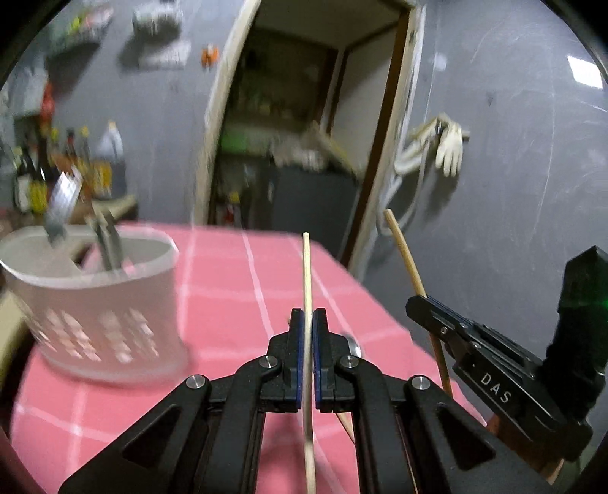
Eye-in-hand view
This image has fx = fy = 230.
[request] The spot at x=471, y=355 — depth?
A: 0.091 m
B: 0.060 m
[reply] A
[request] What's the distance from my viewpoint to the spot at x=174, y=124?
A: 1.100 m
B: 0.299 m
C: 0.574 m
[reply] C
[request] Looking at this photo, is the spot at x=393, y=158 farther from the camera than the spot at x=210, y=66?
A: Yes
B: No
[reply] A
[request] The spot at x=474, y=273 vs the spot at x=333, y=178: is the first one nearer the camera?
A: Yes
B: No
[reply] A
